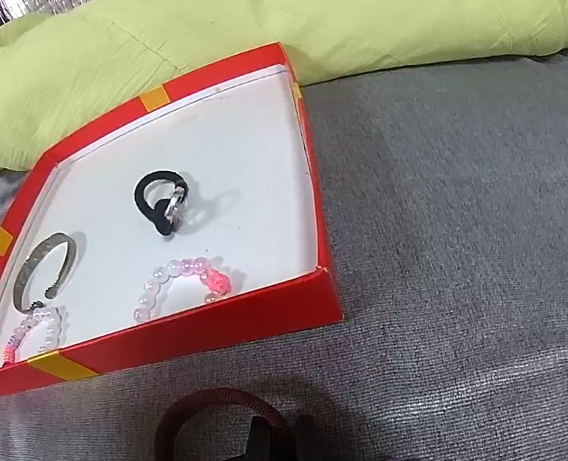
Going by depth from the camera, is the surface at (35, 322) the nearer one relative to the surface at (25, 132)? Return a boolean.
True
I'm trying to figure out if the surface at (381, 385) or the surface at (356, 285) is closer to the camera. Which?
surface at (381, 385)
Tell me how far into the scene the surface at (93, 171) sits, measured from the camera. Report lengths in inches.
12.0
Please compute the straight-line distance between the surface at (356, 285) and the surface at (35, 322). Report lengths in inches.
7.6
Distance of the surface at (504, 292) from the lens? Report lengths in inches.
5.1
